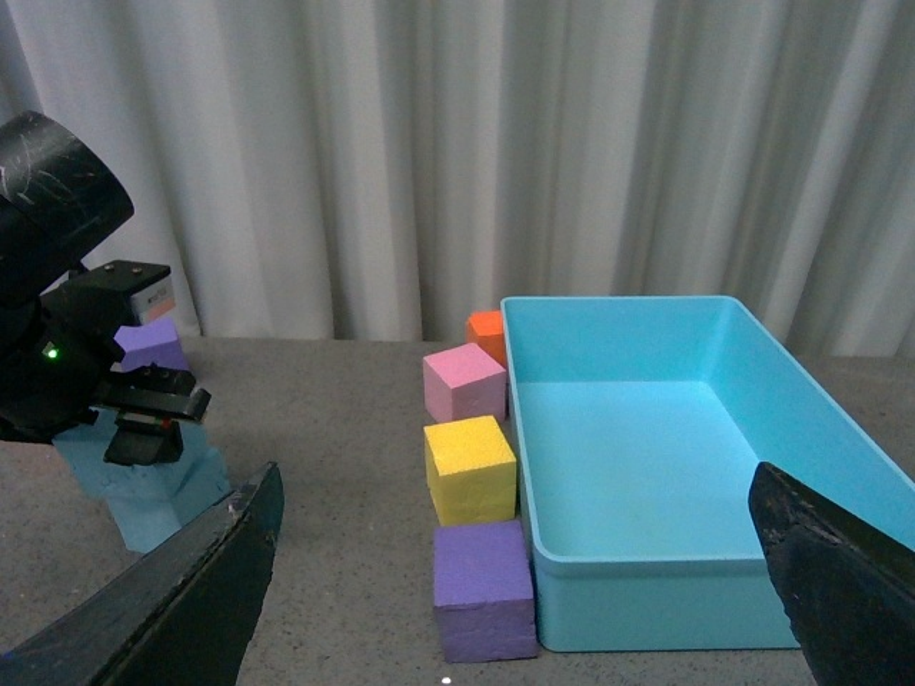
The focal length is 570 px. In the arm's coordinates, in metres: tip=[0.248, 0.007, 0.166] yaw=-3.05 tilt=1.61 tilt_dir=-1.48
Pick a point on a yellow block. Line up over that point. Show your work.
Yellow block: pixel (472, 465)
Spot straight below the gripper: below the image
Offset right in the image ≈ -0.005 m
Offset up in the image ≈ 0.255 m
Image right, in the arm's axes = (cos(yaw), sin(yaw)) = (cos(-3.05), sin(-3.05)) = (-0.996, -0.091)
Image up, in the arm's axes = (-sin(yaw), cos(yaw)) = (0.091, -0.996)
Move = offset right * image right + offset up * image up = -0.005 * (-0.996, -0.091) + 0.255 * (0.091, -0.996) = (0.028, -0.254) m
Goal = tip + move = (0.248, 0.007) + (0.028, -0.254) = (0.276, -0.247) m
Length of the move = sqrt(0.028^2 + (-0.254)^2) = 0.256 m
Lined up to begin with (within 0.02 m)? 0.256 >= 0.02, so no
